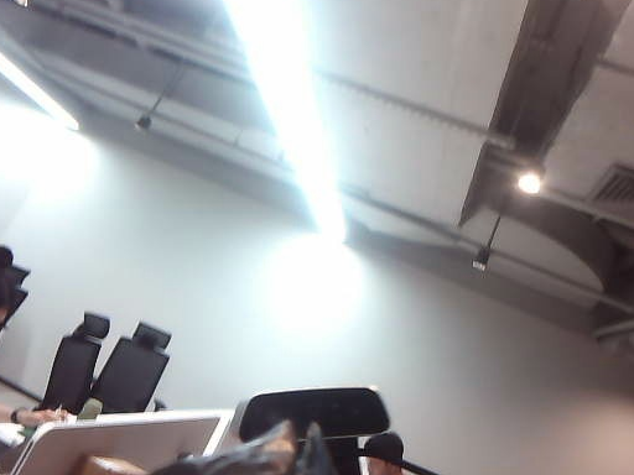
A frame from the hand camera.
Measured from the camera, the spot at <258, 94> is 4955 millimeters away.
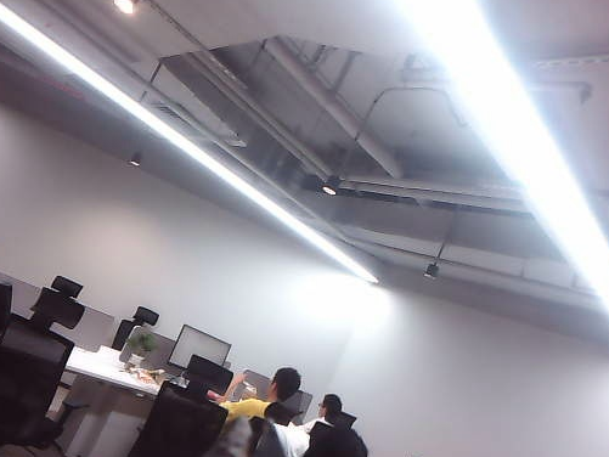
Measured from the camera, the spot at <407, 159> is 5004 millimeters away.
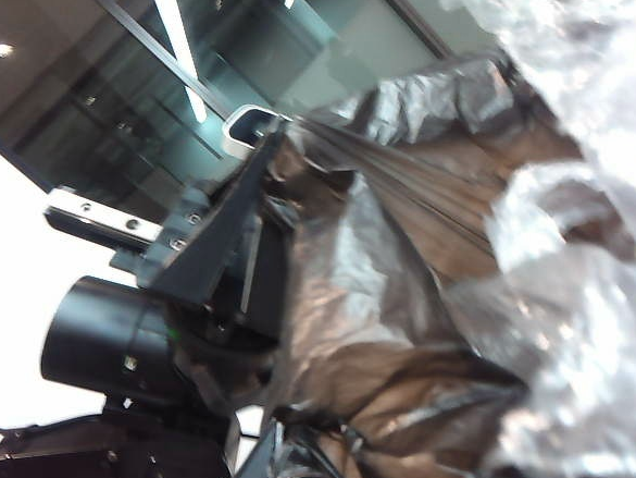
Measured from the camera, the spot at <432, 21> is 2672 millimeters away.
